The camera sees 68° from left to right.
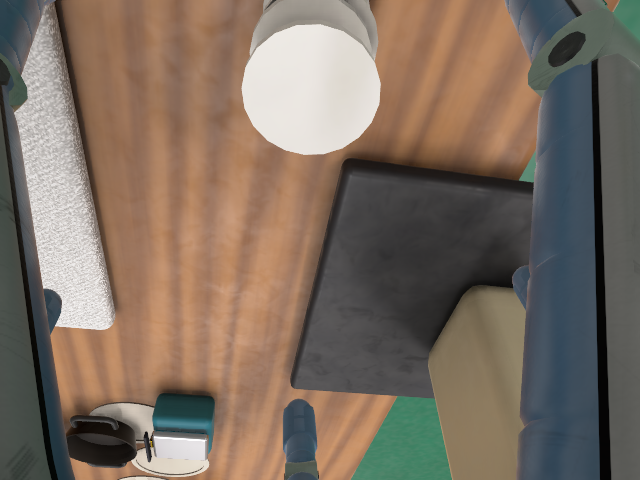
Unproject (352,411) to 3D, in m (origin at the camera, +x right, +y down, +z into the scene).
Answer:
(0.061, 0.321, 0.885)

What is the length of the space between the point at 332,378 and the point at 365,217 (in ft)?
1.099

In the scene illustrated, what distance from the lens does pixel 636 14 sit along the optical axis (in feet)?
3.758

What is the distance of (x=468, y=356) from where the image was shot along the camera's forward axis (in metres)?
0.553

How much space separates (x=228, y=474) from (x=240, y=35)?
987 mm

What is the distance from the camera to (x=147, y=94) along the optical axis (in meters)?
0.447

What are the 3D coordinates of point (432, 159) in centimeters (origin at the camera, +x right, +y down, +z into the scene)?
(12.0, -8.6, 50.4)

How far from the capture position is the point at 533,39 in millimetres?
81

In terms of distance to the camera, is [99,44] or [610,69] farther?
[99,44]

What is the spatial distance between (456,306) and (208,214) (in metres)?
0.331

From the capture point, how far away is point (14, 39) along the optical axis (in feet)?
0.249

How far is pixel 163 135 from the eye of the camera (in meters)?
0.478

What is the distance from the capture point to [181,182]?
1.699 feet

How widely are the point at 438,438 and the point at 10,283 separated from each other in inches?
118.63

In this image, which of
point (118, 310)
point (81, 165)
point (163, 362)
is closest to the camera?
point (81, 165)

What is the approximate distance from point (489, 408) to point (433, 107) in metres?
0.314

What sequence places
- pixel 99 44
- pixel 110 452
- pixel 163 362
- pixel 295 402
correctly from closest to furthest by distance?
pixel 295 402 < pixel 99 44 < pixel 163 362 < pixel 110 452

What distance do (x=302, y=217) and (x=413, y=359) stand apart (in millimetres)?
307

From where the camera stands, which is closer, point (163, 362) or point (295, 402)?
point (295, 402)

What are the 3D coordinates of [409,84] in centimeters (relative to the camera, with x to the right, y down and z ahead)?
(8.4, -14.7, 44.6)

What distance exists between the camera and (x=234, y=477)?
1.092 metres

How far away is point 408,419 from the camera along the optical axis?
8.431 feet

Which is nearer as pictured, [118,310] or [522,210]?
[522,210]
